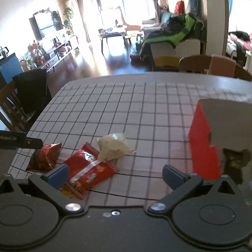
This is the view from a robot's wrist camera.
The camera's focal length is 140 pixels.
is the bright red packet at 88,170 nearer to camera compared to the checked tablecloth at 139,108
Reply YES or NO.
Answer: YES
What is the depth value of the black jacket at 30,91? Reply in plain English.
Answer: The range from the camera to the black jacket at 30,91 is 37.3 inches.
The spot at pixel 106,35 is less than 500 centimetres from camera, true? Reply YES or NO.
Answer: YES
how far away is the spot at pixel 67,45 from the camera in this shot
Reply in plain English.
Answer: The z-distance from the camera to the spot at pixel 67,45 is 127.4 inches.
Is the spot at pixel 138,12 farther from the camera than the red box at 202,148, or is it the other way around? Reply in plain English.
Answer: Of the spot at pixel 138,12 and the red box at 202,148, the more remote from the camera is the spot at pixel 138,12.
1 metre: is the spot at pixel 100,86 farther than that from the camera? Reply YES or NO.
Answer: NO
